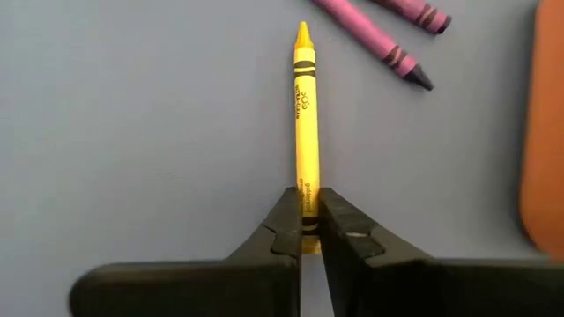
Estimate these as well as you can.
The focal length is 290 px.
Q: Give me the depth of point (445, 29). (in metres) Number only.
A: 0.135
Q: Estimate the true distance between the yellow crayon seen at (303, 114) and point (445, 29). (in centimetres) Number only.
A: 8.6
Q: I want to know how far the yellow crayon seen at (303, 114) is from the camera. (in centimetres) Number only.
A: 10.9
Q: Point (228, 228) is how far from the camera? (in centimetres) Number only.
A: 10.8
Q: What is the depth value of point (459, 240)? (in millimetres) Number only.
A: 121
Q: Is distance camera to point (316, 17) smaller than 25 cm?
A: Yes.
